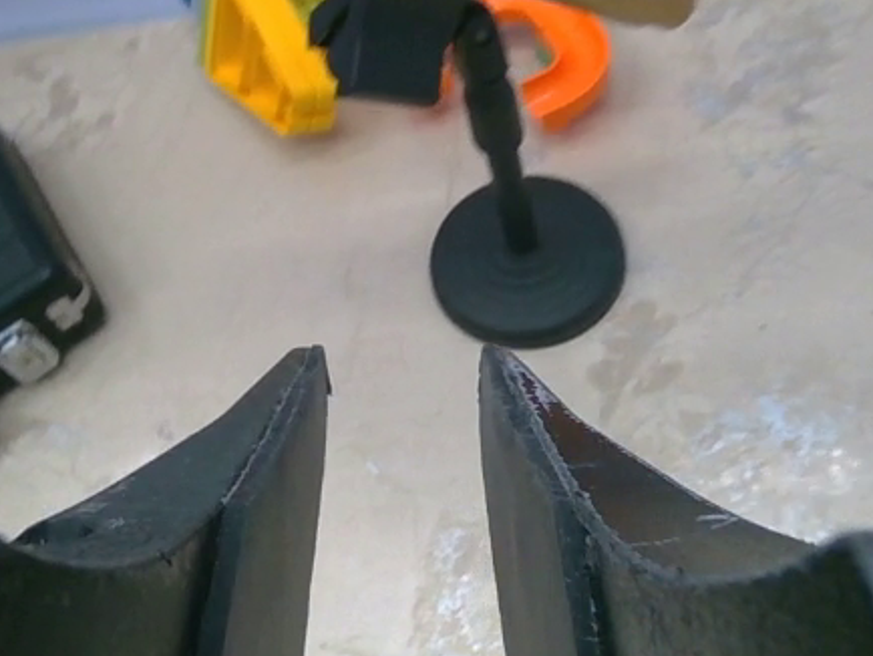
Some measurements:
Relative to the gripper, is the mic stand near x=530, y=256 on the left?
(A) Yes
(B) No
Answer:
(B) No
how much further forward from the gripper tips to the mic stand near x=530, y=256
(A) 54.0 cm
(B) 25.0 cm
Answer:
(B) 25.0 cm
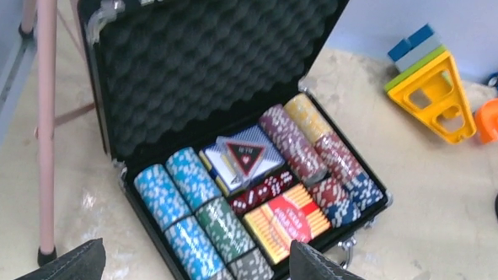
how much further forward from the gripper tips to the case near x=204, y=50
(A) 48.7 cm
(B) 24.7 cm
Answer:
(B) 24.7 cm
